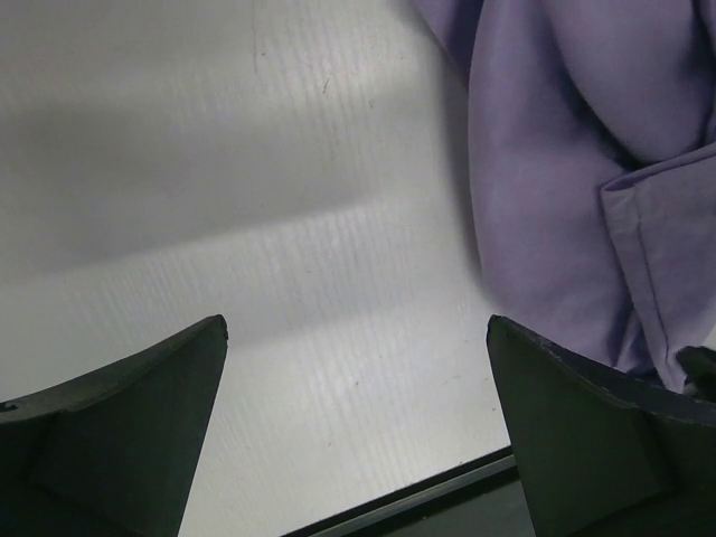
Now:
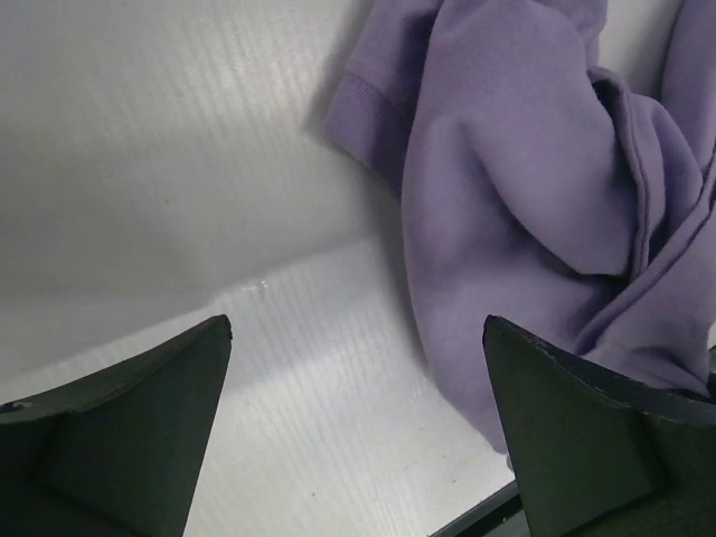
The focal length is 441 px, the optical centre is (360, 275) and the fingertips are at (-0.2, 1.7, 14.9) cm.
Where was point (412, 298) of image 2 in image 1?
[470, 179]
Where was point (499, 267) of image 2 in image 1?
[559, 153]
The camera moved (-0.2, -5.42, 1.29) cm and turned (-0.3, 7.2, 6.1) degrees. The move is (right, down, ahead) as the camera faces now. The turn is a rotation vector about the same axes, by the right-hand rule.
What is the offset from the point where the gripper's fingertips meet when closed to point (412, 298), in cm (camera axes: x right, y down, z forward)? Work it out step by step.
Match in image 1: (470, 179)
Lens distortion: small
With the camera's turn undone = (470, 179) rotated by (0.3, -7.2, -6.1) degrees = (402, 171)
Shift in y = 171 - 298 = -127 px
Pixels from centre = 171 - 275 = -104 px
Depth = (focal length * move down - pixels from centre * move ahead) / shift = (441 * (-5.42) - (-104) * 1.29) / (-127) = (-2390.22 - (-134.16)) / (-127) = -2256.06 / (-127) = 17.8 cm
Right of the camera = (x - centre x) * depth / focal length = (412 - 360) * 17.8 / 441 = 2.1 cm
Down from the camera = (y - centre y) * depth / focal length = (298 - 275) * 17.8 / 441 = 0.9 cm
Offset = (right, down, depth) - fingertips = (2.1, 0.9, 17.8) - (-0.2, 1.7, 14.9) = (2.3, -0.8, 2.9) cm
Between the fingers? no
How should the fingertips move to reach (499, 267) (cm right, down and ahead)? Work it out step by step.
Match in image 1: (559, 153)
Lens distortion: small
With the camera's turn undone = (559, 153) rotated by (0.3, -7.2, -6.1) degrees = (483, 139)
Shift in y = 139 - 267 = -128 px
Pixels from centre = 139 - 275 = -136 px
Depth = (focal length * move down - pixels from centre * move ahead) / shift = (441 * (-5.42) - (-136) * 1.29) / (-128) = (-2390.22 - (-175.44)) / (-128) = -2214.78 / (-128) = 17.3 cm
Right of the camera = (x - centre x) * depth / focal length = (499 - 360) * 17.3 / 441 = 5.5 cm
Down from the camera = (y - centre y) * depth / focal length = (267 - 275) * 17.3 / 441 = -0.3 cm
Offset = (right, down, depth) - fingertips = (5.5, -0.3, 17.3) - (-0.2, 1.7, 14.9) = (5.7, -2.0, 2.4) cm
Between the fingers? no
